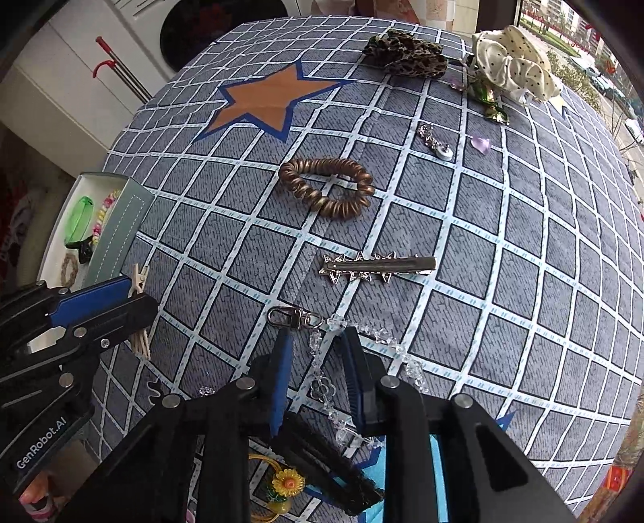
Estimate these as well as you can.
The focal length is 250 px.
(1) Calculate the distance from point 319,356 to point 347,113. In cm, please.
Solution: approximately 18.2cm
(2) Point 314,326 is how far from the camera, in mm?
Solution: approximately 133mm
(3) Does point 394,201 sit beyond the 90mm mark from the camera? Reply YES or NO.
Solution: YES
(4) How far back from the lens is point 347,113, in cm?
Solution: approximately 17.0cm
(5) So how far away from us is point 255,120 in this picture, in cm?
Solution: approximately 18.9cm
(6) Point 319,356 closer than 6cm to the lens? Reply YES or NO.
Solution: NO
